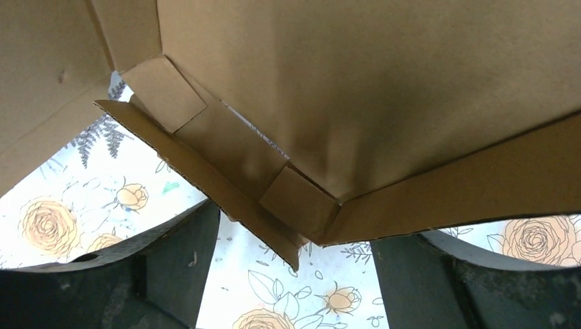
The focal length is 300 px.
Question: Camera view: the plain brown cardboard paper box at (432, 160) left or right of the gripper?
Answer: right

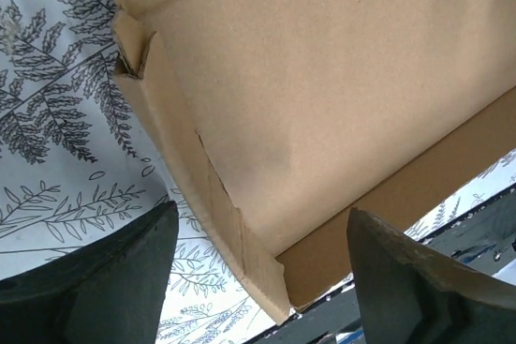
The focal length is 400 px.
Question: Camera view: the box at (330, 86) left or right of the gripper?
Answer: right

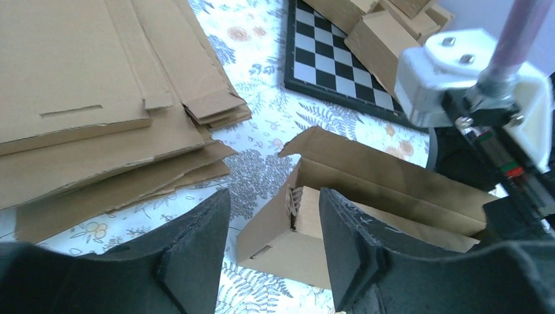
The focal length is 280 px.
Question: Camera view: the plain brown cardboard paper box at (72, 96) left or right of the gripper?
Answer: left

